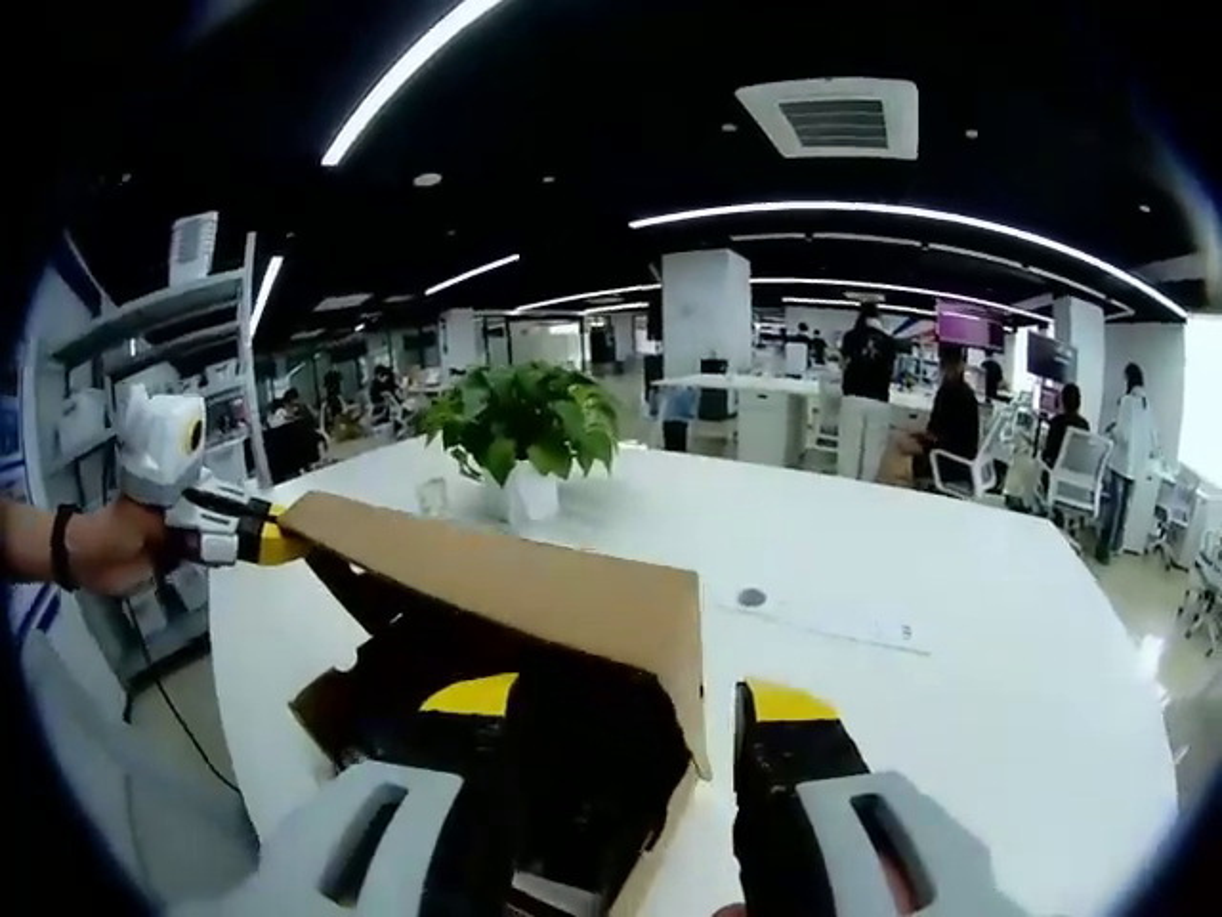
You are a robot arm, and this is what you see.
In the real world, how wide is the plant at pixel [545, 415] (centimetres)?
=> I'd put it at 15.6cm.
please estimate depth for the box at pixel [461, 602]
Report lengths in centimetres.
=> The depth is 14.2cm.
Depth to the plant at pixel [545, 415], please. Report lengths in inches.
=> Roughly 25.2in from the viewpoint.
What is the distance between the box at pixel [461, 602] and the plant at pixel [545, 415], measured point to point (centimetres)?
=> 53.1cm or so.
